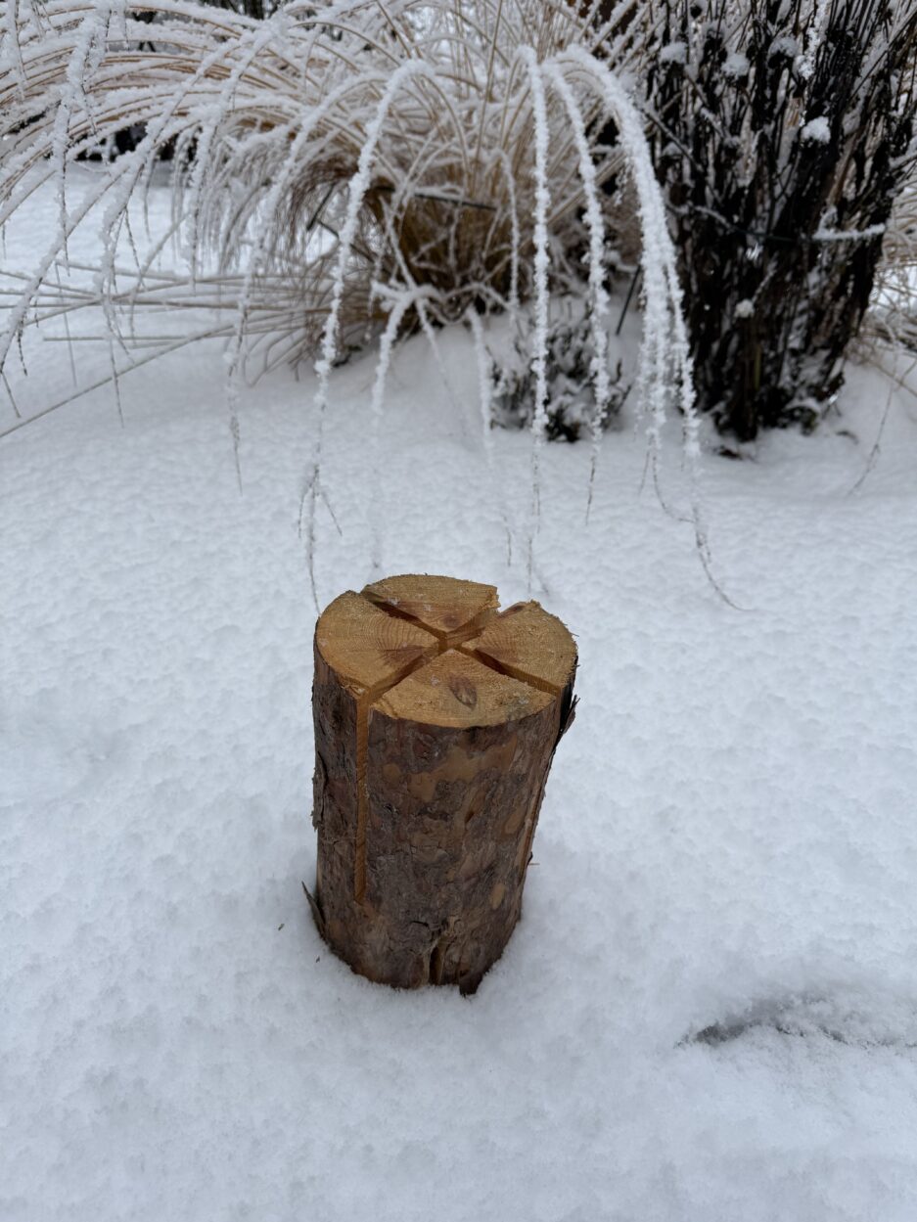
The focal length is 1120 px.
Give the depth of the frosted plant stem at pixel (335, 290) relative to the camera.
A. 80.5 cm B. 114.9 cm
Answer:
B
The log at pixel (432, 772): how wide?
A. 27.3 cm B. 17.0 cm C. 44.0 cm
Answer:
B
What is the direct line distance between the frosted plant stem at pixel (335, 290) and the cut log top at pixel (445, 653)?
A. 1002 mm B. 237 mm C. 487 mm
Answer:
C
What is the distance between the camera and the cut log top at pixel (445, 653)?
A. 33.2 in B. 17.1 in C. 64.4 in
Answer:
A
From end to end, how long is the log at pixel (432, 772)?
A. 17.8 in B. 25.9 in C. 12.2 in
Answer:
C
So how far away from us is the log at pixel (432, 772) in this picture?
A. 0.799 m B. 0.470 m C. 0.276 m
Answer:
A
